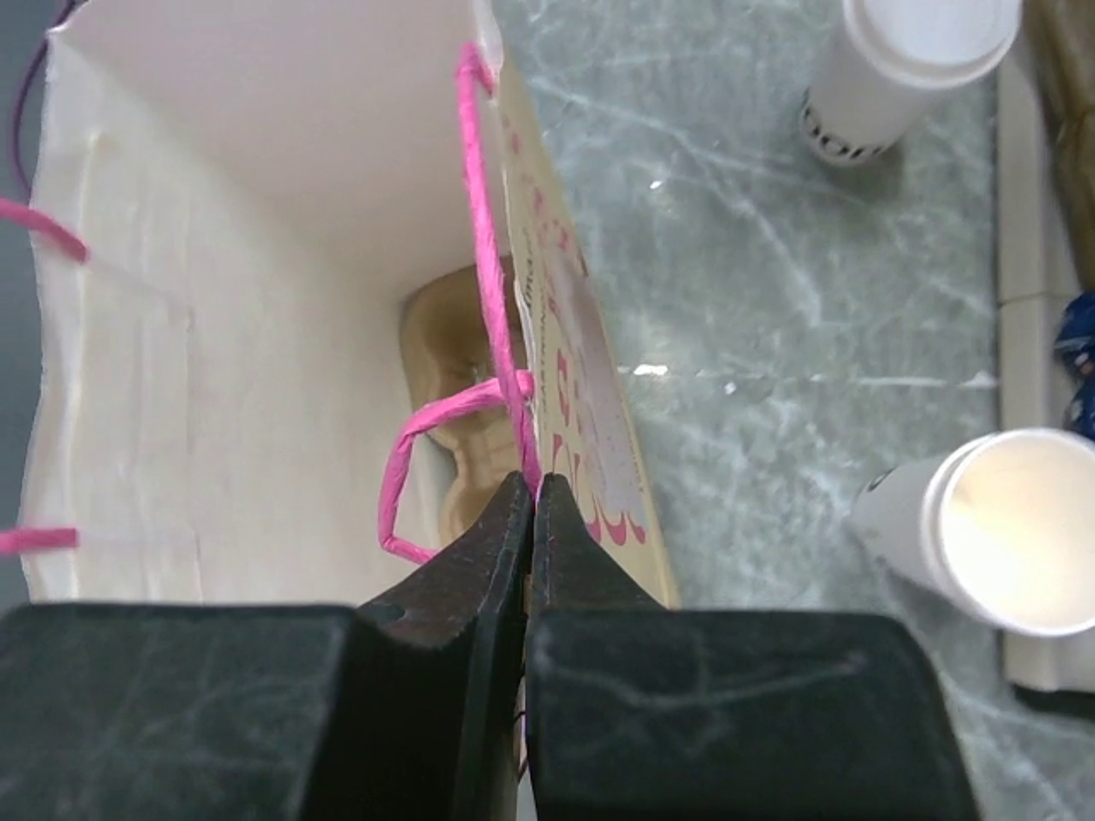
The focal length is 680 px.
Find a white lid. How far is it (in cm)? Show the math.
Pixel: (936, 33)
Edge pixels: (876, 33), (1015, 33)
Span in the image = 1015 − 876 = 139 px
Actual span ≈ 6.8 cm
Depth = focal length × actual span / span in the image = 680 × 6.8 / 139 = 33.3 cm
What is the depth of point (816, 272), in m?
0.434
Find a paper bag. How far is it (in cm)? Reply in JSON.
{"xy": [248, 161], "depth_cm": 24.7}
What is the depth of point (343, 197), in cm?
28.5
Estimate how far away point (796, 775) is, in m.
0.029
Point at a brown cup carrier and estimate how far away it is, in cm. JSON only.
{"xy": [442, 334], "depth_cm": 37.0}
